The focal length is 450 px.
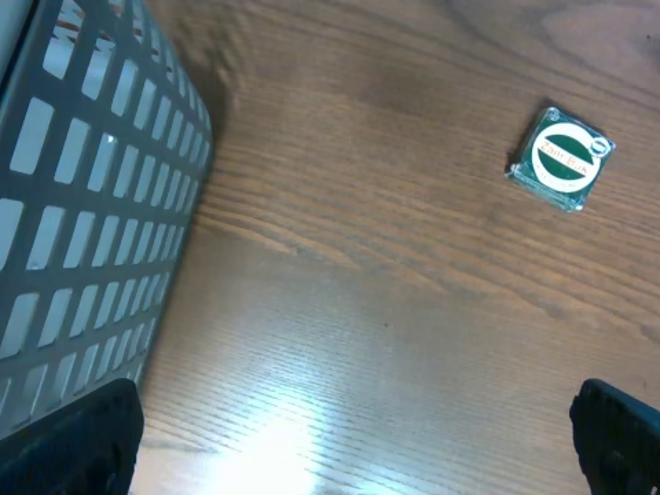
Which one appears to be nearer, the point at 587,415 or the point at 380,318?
the point at 587,415

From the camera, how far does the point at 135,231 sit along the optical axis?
27.3cm

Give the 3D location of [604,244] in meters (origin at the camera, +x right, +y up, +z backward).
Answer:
(0.234, 0.003, -0.366)

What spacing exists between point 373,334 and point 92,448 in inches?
12.04

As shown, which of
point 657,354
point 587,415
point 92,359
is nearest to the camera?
point 587,415

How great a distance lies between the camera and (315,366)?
0.380 metres

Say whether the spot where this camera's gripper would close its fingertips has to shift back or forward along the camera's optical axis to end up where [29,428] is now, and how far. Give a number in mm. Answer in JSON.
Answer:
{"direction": "back", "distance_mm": 19}

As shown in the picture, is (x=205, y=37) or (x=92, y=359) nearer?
(x=92, y=359)

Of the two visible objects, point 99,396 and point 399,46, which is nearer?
point 99,396

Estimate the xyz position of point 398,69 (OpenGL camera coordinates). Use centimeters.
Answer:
(6.0, 15.5, -38.6)

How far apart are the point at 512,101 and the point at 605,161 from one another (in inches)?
3.61

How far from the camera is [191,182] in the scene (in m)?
0.351

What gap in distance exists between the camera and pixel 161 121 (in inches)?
10.43

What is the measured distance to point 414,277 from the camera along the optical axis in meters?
0.377

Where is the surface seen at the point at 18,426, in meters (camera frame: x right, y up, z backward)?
(-0.139, -0.080, -0.204)

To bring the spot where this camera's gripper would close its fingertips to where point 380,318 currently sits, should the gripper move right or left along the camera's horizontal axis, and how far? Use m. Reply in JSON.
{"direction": "right", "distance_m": 0.039}

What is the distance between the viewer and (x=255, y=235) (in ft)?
1.274

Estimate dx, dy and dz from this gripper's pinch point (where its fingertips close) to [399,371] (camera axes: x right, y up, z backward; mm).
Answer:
(55, -71, -279)

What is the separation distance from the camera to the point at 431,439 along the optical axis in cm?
37.0

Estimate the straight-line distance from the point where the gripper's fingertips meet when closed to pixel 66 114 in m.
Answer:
0.158

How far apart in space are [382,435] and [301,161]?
0.797ft

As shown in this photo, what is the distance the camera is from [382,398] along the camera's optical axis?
37.5 cm

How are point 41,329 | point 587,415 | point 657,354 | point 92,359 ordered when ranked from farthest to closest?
point 657,354
point 92,359
point 41,329
point 587,415

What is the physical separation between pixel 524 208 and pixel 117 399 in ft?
1.167

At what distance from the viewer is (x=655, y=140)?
1.203 ft

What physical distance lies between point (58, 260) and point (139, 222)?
0.079 metres

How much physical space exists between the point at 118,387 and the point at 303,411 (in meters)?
0.307
